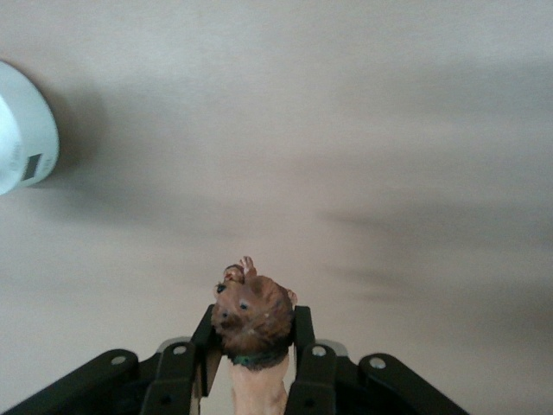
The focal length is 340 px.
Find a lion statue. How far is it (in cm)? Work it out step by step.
Position in the image: (253, 312)
Edge pixels: (216, 333), (289, 340)
Apparent size = sqrt((289 - 216)^2 + (340 - 333)^2) = 73 px
Actual size ≈ 2.9 cm
Depth = focal length * actual size / apparent size = 340 * 2.9 / 73 = 13.5 cm
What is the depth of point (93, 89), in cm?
28.1
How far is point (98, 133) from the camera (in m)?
0.296
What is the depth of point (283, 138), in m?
0.267
